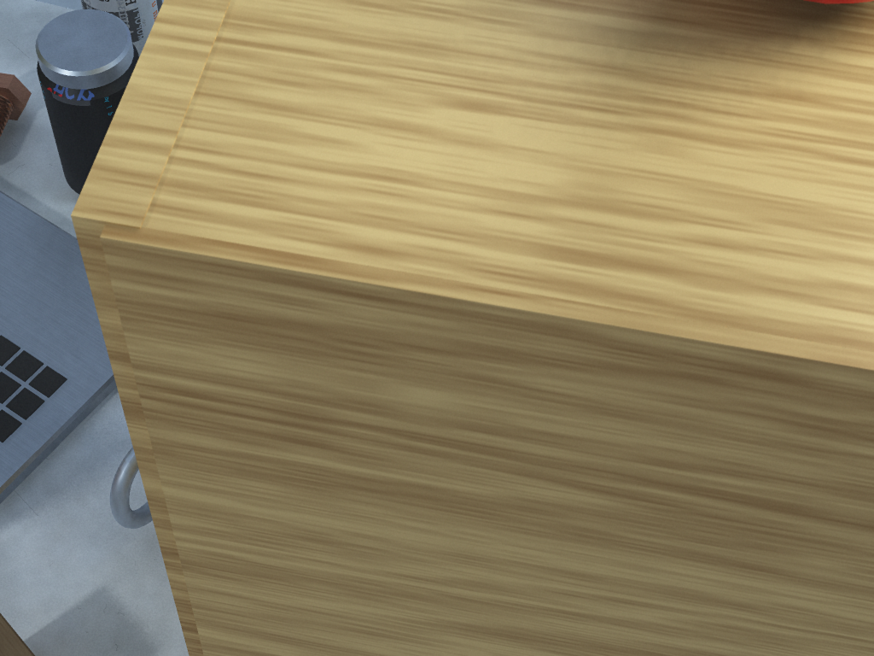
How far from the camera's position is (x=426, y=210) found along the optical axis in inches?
11.34

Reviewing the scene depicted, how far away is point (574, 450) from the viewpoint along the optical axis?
311 millimetres

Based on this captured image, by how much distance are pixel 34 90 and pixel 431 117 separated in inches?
31.45

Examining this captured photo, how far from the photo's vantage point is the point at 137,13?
0.981 meters

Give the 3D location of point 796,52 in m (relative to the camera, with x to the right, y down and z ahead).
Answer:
(0.076, -0.058, 0.316)

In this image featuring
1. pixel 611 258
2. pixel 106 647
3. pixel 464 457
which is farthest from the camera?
pixel 106 647

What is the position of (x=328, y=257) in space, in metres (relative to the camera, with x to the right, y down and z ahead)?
(-0.020, -0.013, 0.281)

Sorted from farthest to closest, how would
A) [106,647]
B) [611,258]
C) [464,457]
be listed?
[106,647] → [464,457] → [611,258]

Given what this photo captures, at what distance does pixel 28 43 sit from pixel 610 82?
2.753 feet

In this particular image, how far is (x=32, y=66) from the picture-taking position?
1.054m

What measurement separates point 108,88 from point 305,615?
1.863ft

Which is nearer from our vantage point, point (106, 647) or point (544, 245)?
point (544, 245)

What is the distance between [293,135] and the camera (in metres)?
0.298

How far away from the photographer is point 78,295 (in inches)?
36.43

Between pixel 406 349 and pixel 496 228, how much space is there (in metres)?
0.030

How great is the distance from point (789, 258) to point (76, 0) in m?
2.296

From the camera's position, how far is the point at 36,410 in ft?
2.877

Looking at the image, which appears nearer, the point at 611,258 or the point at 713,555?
the point at 611,258

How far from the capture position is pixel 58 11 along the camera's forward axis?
108.6 centimetres

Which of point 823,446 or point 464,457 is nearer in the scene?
point 823,446

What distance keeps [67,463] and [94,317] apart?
9.7 cm

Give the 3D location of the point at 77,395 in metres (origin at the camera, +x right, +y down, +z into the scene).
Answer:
(-0.213, 0.040, 0.883)

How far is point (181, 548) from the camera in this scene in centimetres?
38.7
